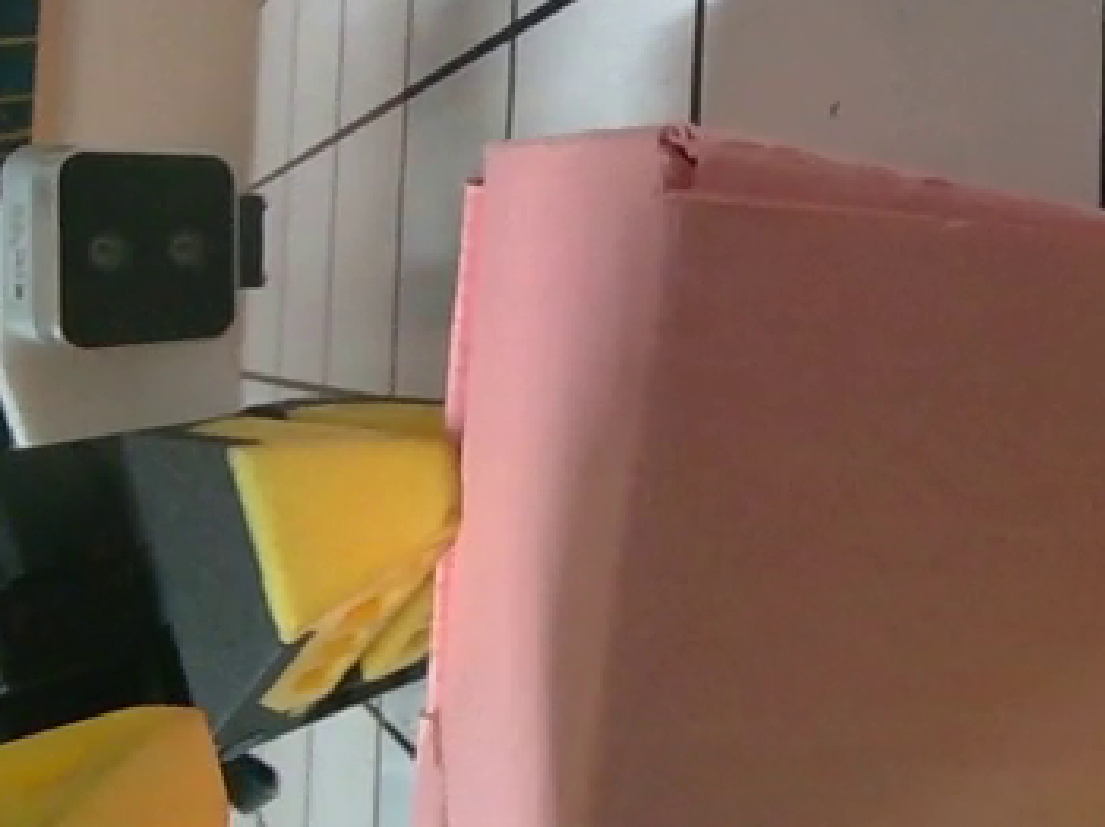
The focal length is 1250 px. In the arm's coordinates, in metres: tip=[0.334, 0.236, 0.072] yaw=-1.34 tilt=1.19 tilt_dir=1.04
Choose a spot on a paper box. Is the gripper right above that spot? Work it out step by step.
Paper box: pixel (847, 449)
Where the gripper would land: (715, 763)
Gap right in the image: about 0.014 m
Gap up in the image: about 0.022 m
Image right, in the arm's axes = (cos(yaw), sin(yaw)) = (cos(-1.34), sin(-1.34)) = (0.229, -0.973)
Image up, in the arm's axes = (-sin(yaw), cos(yaw)) = (0.973, 0.229)
Move = gap right * image right + gap up * image up = 0.014 * (0.229, -0.973) + 0.022 * (0.973, 0.229) = (0.025, -0.009) m
New position = tip + move = (0.334, 0.236) + (0.025, -0.009) = (0.359, 0.227) m
Length of the move = sqrt(0.025^2 + (-0.009)^2) = 0.027 m
Lined up (within 0.02 m)? 0.027 >= 0.02, so no
